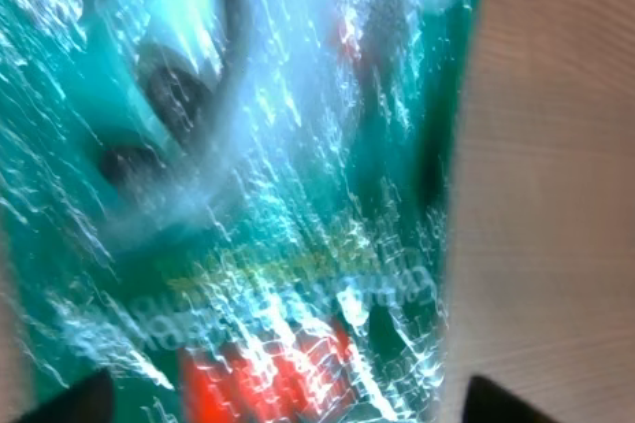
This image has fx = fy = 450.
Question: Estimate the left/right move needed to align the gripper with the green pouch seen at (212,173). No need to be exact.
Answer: left by 2 centimetres

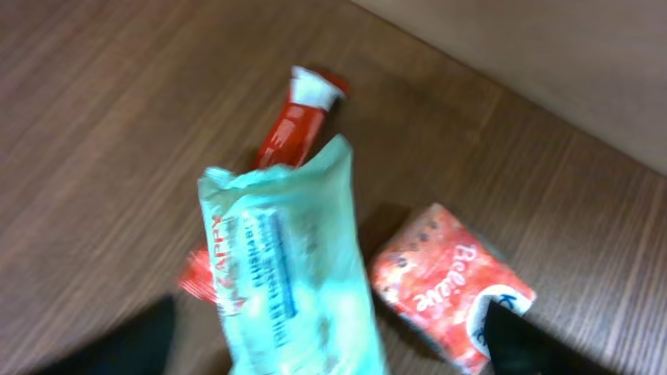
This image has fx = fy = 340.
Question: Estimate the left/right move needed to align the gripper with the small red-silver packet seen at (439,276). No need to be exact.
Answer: right by 5 centimetres

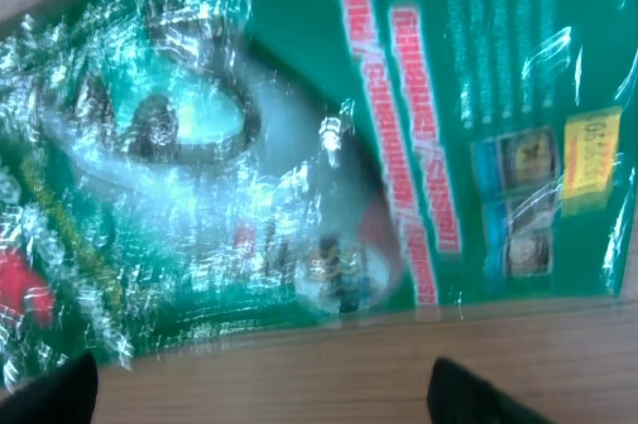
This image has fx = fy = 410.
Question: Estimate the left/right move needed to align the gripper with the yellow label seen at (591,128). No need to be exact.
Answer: right by 8 centimetres

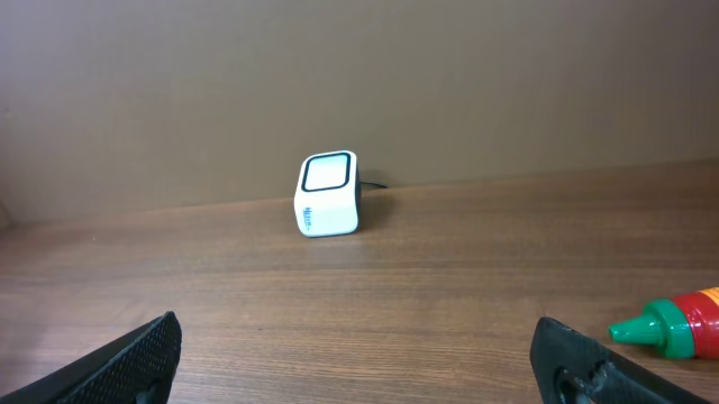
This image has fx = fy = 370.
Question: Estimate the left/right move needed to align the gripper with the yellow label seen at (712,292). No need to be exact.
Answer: right by 25 centimetres

